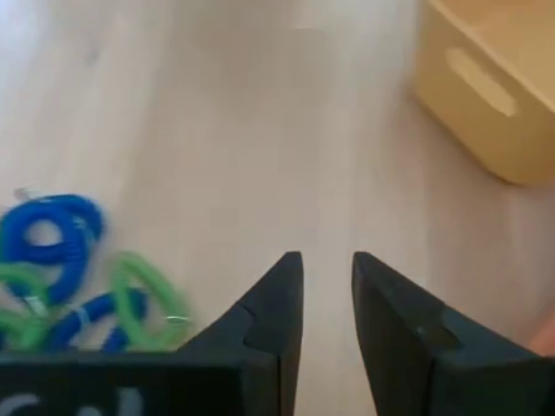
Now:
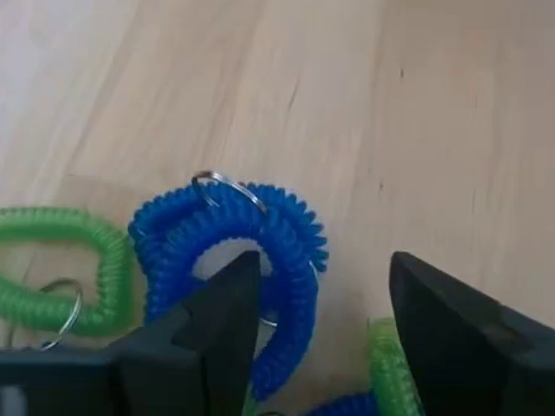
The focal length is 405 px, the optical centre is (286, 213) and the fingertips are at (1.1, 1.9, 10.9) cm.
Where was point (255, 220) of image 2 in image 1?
[55, 210]
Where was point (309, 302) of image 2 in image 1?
[82, 257]
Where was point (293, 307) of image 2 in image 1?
[70, 260]
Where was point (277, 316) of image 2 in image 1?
[63, 261]
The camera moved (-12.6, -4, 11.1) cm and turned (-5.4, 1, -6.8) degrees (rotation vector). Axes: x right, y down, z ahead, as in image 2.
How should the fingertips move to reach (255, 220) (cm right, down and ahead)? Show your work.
Same point in image 1: (55, 210)
Lens distortion: small
Without the rotation = (55, 210) rotated by (5.4, -1, 6.8) degrees = (48, 143)
Parallax in x = 48 - 255 = -207 px
Pixels from centre = 48 - 286 = -238 px
Depth = (focal length * move right - pixels from centre * move ahead) / parallax = (405 * (-12.6) - (-238) * 11.1) / (-207) = (-5103 - (-2641.8)) / (-207) = -2461.2 / (-207) = 11.9 cm
Right of the camera = (x - centre x) * depth / focal length = (255 - 286) * 11.9 / 405 = -0.9 cm
Down from the camera = (y - centre y) * depth / focal length = (220 - 213) * 11.9 / 405 = 0.2 cm
From the fingertips = (right, down, depth) - fingertips = (-0.9, 0.2, 11.9) - (1.1, 1.9, 10.9) = (-2.0, -1.7, 1.0) cm
Would the fingertips close on that exact spot? maybe
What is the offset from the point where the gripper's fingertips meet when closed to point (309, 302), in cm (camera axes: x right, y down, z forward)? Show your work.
Same point in image 1: (82, 257)
Lens distortion: small
Without the rotation = (82, 257) rotated by (5.4, -1, 6.8) degrees = (72, 194)
Parallax in x = 72 - 309 = -237 px
Pixels from centre = 72 - 286 = -214 px
Depth = (focal length * move right - pixels from centre * move ahead) / parallax = (405 * (-12.6) - (-214) * 11.1) / (-237) = (-5103 - (-2375.4)) / (-237) = -2727.6 / (-237) = 11.5 cm
Right of the camera = (x - centre x) * depth / focal length = (309 - 286) * 11.5 / 405 = 0.7 cm
Down from the camera = (y - centre y) * depth / focal length = (302 - 213) * 11.5 / 405 = 2.5 cm
From the fingertips = (right, down, depth) - fingertips = (0.7, 2.5, 11.5) - (1.1, 1.9, 10.9) = (-0.4, 0.6, 0.6) cm
Would the fingertips close on that exact spot? yes
